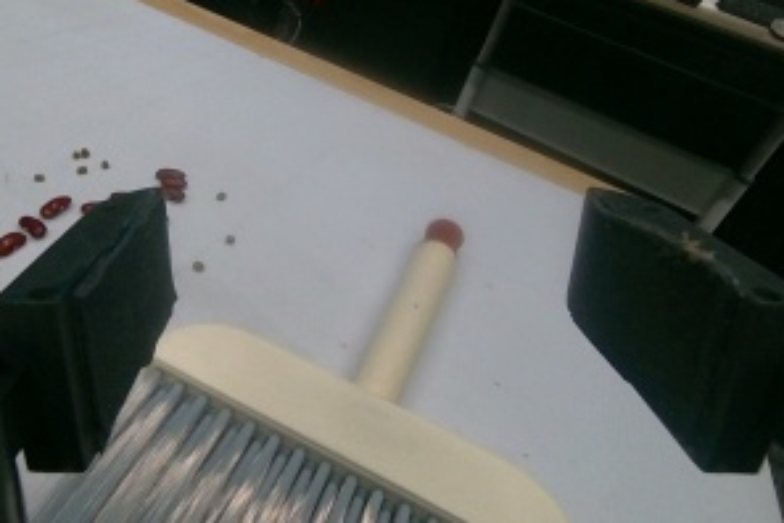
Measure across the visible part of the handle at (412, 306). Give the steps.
True span: about 2.1 cm
Endpoints: (395, 299), (433, 316)
Apparent span = sqrt((433 - 395)^2 + (316 - 299)^2) = 42 px
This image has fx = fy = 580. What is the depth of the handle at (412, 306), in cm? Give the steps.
Depth = focal length * true span / apparent span = 580 * 2.1 / 42 = 29.0 cm
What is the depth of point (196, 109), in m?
0.406
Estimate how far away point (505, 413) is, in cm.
25.3
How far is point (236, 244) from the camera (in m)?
0.298
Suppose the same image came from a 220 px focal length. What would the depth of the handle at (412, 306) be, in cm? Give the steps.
Depth = focal length * true span / apparent span = 220 * 2.1 / 42 = 11.0 cm
